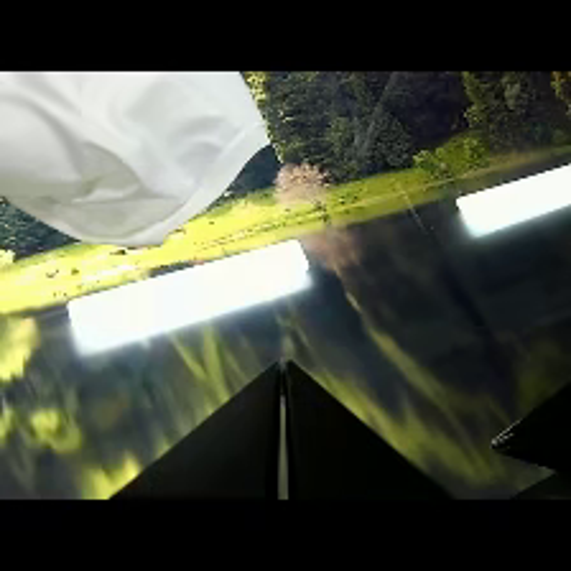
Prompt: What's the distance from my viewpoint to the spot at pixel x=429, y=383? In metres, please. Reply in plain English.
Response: From the lens, the spot at pixel x=429, y=383 is about 0.573m away.

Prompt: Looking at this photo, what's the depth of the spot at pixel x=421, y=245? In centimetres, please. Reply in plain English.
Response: The spot at pixel x=421, y=245 lies at roughly 64.2cm from the camera.

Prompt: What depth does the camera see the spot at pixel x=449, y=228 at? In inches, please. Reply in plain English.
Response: Measured from the camera, the spot at pixel x=449, y=228 is 26.1in away.

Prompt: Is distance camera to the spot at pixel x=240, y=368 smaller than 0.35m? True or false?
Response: false

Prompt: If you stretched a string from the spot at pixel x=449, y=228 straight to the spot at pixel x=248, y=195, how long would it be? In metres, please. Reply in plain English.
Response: The vector from the spot at pixel x=449, y=228 to the spot at pixel x=248, y=195 has a length of 0.223m.

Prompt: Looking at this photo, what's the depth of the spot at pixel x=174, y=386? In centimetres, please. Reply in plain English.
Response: The spot at pixel x=174, y=386 sits 51.0cm from the camera.

